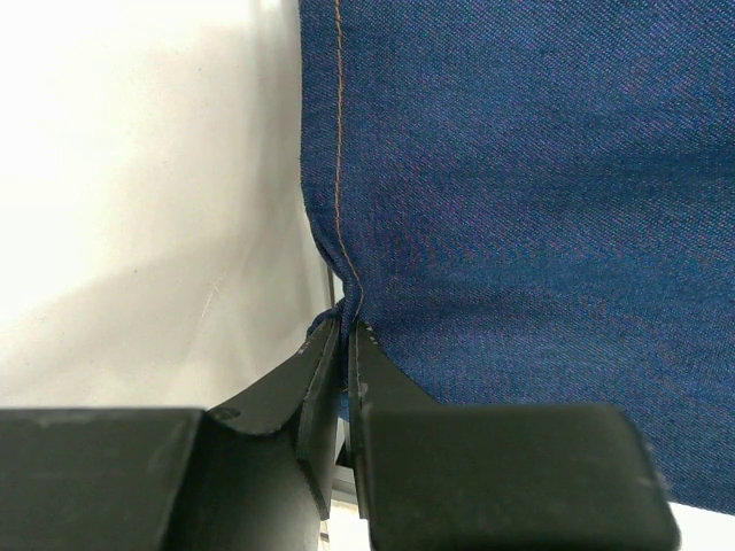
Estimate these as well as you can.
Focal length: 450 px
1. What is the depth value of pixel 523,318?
15.9 centimetres
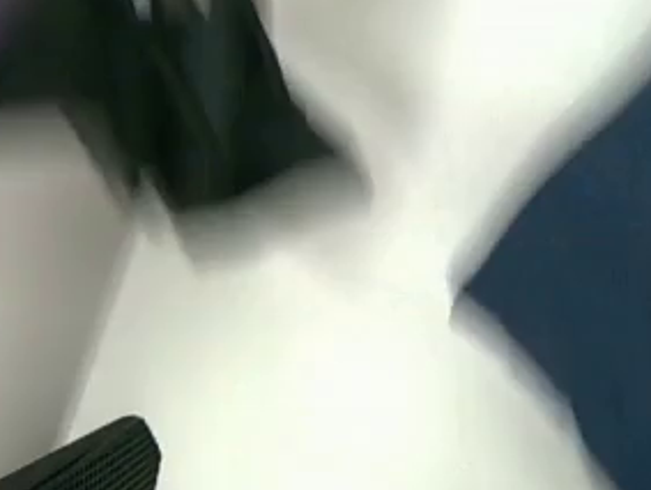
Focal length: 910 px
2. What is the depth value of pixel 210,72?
29.4 centimetres
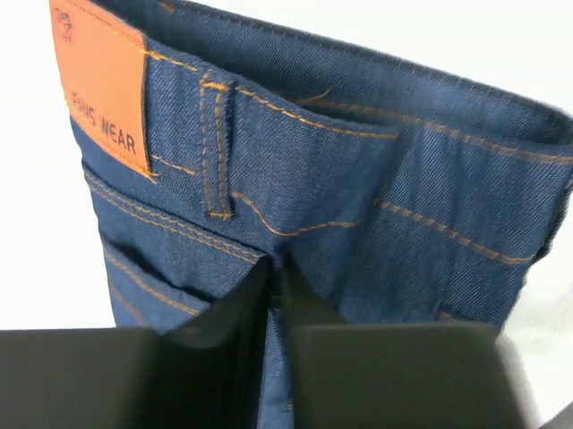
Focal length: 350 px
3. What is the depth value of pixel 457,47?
11.7 centimetres
